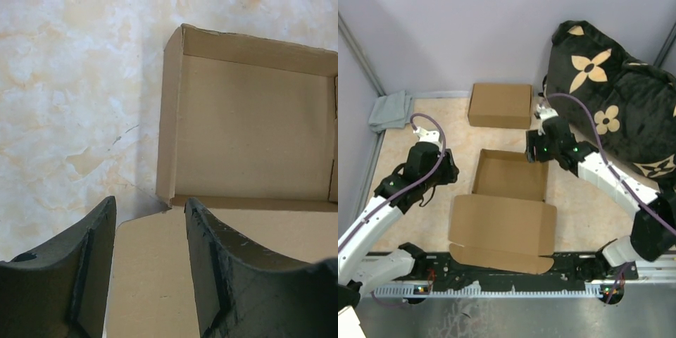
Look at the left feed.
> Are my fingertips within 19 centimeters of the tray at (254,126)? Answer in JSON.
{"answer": false}
